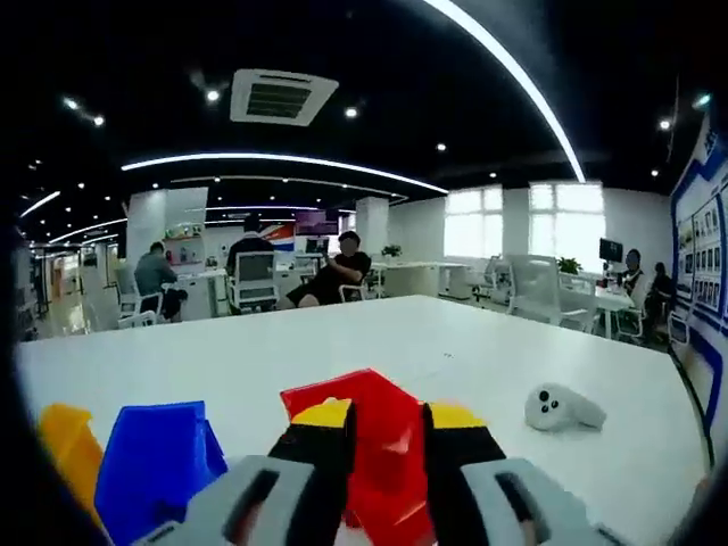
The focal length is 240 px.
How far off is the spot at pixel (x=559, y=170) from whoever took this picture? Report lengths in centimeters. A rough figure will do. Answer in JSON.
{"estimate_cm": 316}
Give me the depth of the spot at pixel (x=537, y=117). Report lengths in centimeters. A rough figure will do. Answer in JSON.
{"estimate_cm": 191}
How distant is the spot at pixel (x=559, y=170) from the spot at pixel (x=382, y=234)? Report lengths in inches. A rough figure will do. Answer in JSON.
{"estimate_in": 173}
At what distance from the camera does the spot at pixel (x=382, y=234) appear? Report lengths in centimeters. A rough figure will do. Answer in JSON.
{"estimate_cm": 590}
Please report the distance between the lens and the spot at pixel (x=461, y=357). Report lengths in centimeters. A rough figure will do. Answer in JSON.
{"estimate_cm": 48}
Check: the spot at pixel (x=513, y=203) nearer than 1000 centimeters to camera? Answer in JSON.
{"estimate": true}
